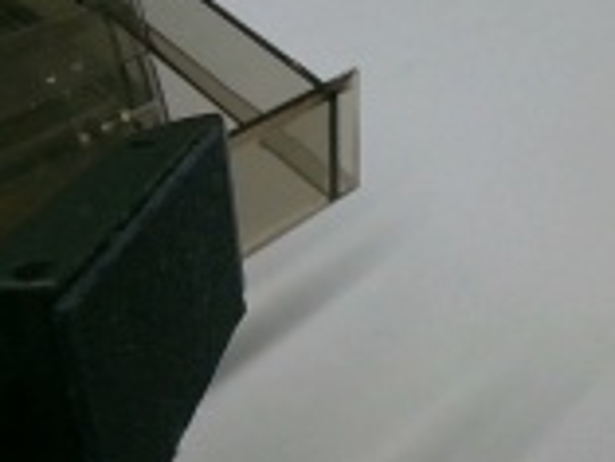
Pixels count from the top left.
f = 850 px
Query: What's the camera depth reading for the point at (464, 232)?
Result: 25.6 centimetres
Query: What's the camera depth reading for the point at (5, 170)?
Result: 22.1 centimetres
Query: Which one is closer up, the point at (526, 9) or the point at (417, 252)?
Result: The point at (417, 252)
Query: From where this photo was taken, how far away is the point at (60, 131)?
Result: 22.5 centimetres
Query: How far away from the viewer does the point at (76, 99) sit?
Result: 22.3 centimetres
